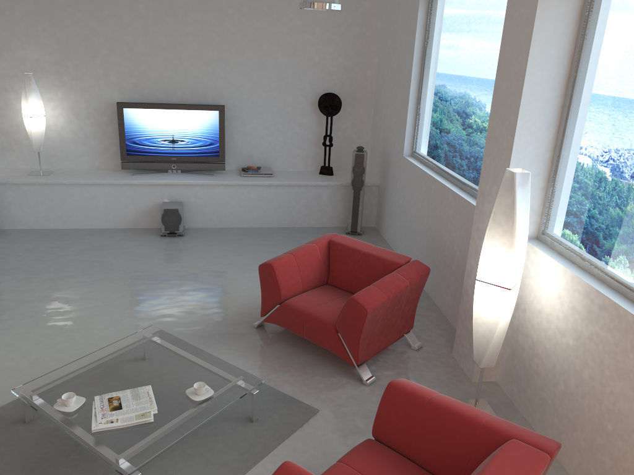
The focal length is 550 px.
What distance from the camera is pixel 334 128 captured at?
306 inches

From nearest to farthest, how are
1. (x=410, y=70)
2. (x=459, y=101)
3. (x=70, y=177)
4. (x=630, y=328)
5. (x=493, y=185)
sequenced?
(x=630, y=328), (x=493, y=185), (x=459, y=101), (x=410, y=70), (x=70, y=177)

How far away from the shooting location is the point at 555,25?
3.42m

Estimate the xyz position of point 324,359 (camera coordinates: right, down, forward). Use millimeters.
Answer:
(58, 1001, 4495)

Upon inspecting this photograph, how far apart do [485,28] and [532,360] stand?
2.81m

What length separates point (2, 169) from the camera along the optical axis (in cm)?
715

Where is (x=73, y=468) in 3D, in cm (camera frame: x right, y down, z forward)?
(-144, 137, 325)

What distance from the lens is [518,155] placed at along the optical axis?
12.1 feet

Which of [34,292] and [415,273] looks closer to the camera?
[415,273]

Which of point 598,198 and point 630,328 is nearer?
point 630,328

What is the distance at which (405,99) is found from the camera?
21.0ft

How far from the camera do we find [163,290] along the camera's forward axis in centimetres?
553

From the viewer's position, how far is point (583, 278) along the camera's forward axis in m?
3.29

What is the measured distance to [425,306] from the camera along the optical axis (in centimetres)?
549

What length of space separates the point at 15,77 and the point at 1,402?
15.5 ft

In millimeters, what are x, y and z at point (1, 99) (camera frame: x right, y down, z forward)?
(-4000, -1755, 6962)

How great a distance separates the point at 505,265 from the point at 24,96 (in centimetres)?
605

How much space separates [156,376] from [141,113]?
173 inches

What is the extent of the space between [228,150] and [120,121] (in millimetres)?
1453

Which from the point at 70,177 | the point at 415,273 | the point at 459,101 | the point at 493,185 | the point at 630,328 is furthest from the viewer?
the point at 70,177

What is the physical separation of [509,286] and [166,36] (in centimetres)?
556

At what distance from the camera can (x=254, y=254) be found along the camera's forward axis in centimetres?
655

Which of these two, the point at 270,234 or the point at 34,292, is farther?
the point at 270,234
